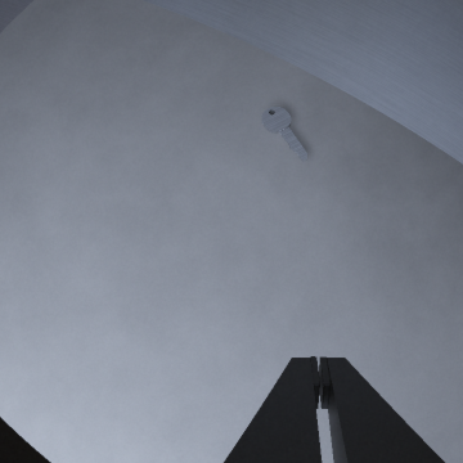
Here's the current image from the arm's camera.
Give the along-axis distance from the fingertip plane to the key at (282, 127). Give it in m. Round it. ~0.15m
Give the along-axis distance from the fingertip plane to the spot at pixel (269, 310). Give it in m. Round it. ~0.10m
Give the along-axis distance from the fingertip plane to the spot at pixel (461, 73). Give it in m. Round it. ~0.20m
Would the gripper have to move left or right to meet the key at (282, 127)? Left
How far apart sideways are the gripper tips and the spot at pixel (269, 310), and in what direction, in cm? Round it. 2cm to the left
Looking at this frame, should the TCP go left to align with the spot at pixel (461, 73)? No
